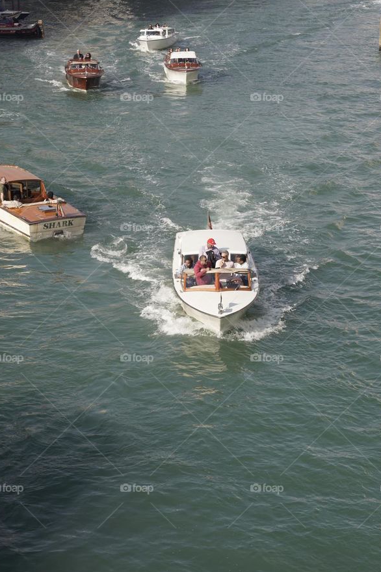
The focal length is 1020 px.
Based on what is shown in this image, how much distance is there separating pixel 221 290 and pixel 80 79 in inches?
1251

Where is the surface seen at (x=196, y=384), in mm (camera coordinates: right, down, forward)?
(145, 2324, 24067)

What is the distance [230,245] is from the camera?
2791cm

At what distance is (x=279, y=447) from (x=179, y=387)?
3311 millimetres

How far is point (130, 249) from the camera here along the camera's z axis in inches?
1277

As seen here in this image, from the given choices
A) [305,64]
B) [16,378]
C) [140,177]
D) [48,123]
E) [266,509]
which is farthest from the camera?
[305,64]

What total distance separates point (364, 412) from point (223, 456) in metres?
3.68

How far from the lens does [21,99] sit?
54.6 metres

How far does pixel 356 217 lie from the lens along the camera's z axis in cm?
3576

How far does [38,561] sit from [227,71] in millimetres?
47258

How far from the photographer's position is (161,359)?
25204 millimetres

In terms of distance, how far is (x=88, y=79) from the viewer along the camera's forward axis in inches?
2171

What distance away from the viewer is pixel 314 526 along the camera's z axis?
1921 cm

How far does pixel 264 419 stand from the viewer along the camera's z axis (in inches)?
895

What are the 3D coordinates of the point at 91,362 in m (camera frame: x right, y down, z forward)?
(-2.44, 1.89, 25.38)

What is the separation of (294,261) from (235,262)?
4.63 m

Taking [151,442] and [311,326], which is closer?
[151,442]

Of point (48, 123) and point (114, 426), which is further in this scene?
point (48, 123)

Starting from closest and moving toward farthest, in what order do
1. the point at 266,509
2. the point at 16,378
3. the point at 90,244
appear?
the point at 266,509 < the point at 16,378 < the point at 90,244

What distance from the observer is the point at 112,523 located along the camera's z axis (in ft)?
63.5

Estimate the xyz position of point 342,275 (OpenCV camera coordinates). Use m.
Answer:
(4.57, -0.30, 30.67)

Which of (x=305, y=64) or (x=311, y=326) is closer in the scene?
(x=311, y=326)

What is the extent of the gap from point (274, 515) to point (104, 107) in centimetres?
3643
